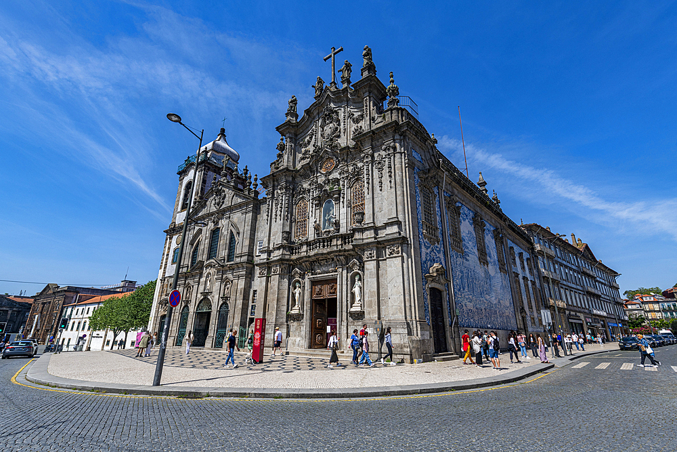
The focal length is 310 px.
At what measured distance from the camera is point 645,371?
12.7 meters

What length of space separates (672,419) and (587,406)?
1404 millimetres

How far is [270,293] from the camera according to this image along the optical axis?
916 inches

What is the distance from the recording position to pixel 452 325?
762 inches

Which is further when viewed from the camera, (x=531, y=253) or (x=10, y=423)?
(x=531, y=253)

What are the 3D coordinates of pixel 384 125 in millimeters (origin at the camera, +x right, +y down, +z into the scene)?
(3057, -6604, 20391)

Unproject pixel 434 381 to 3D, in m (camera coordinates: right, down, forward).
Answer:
(3.17, 5.12, 10.18)

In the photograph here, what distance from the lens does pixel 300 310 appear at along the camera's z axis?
2188 cm

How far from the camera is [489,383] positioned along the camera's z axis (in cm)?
995

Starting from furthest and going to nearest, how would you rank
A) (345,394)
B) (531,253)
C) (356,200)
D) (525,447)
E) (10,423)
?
(531,253) > (356,200) > (345,394) > (10,423) > (525,447)

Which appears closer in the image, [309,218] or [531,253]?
[309,218]

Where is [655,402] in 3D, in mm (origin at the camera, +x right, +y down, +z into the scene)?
(7249, 4023, 7070)

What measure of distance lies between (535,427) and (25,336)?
113 m

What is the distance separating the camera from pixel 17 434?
16.4ft

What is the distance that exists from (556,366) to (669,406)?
36.3ft

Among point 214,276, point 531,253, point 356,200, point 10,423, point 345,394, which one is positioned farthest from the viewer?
point 531,253

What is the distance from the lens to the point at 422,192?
826 inches

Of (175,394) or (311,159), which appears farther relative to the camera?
(311,159)

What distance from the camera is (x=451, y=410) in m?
6.63

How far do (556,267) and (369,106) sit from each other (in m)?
42.4

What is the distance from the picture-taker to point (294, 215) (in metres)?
25.4

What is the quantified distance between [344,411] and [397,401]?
1.76 metres

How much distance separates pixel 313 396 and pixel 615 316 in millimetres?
79957
